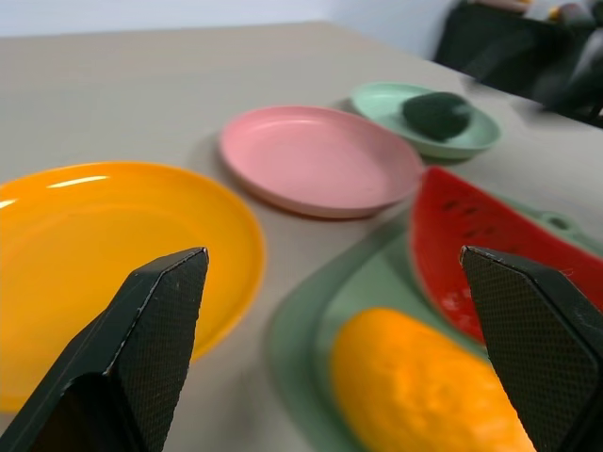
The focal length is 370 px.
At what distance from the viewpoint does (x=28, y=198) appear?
254 mm

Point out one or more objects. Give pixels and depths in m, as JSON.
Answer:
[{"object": "small dark avocado", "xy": [436, 112], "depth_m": 0.433}]

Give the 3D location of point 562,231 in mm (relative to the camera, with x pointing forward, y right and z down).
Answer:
(330, 233, 3)

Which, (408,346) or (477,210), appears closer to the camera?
(408,346)

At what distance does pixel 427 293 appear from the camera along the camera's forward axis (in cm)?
24.1

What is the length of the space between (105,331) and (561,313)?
0.078 m

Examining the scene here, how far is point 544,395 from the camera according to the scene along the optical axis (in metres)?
0.069

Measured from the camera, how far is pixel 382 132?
405mm

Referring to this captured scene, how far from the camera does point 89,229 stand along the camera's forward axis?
254mm

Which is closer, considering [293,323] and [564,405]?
[564,405]

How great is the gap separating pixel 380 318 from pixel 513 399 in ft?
0.299

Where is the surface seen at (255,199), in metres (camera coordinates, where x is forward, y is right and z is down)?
(0.308, -0.038, -0.024)

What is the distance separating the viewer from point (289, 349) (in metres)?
0.204

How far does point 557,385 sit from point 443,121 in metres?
0.419

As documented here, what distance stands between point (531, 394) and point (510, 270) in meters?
0.024

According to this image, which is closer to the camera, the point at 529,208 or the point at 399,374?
the point at 399,374

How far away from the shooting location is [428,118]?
43.9cm

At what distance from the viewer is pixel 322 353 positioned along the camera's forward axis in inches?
7.99
